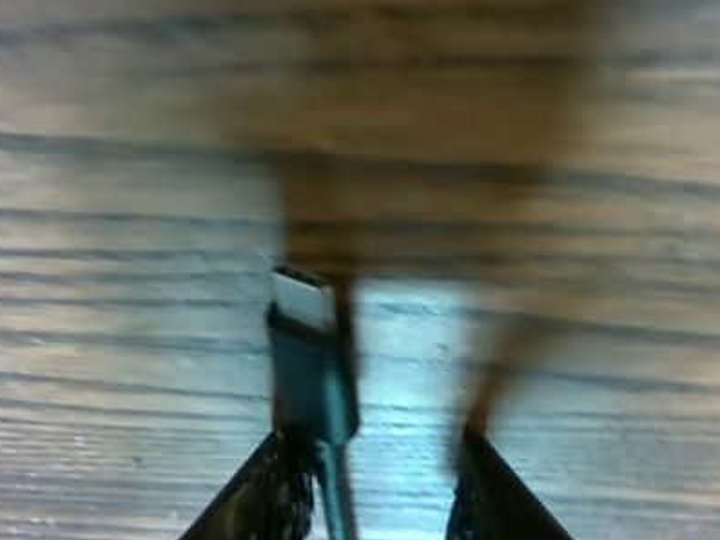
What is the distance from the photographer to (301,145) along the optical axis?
6.8cm

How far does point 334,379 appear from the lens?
8.4cm

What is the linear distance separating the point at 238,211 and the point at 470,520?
53 millimetres

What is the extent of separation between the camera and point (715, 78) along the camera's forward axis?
0.060m

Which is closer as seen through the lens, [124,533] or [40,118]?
[40,118]

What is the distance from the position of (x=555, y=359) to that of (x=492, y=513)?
25mm

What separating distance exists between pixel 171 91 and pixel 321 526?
83 mm

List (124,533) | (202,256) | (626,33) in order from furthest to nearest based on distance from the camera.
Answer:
(124,533)
(202,256)
(626,33)

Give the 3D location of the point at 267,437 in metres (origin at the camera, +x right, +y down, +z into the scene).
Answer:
(-0.014, 0.025, 0.089)

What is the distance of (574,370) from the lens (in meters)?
0.085

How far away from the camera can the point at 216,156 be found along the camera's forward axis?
0.070m

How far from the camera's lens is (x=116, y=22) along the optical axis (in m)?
0.062

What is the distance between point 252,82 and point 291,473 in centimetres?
5.3

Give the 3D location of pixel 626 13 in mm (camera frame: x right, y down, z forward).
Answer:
(27, -26, 57)

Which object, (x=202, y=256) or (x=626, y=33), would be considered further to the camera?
(x=202, y=256)

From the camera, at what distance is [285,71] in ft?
0.209

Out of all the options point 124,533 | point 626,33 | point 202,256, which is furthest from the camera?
point 124,533

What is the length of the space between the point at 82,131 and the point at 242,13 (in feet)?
0.080

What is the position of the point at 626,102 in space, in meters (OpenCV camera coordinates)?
(0.029, -0.018, 0.062)

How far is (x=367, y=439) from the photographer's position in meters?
0.097

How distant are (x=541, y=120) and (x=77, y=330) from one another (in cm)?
7.1

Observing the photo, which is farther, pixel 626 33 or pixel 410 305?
pixel 410 305

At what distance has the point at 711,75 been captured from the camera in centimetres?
6.0
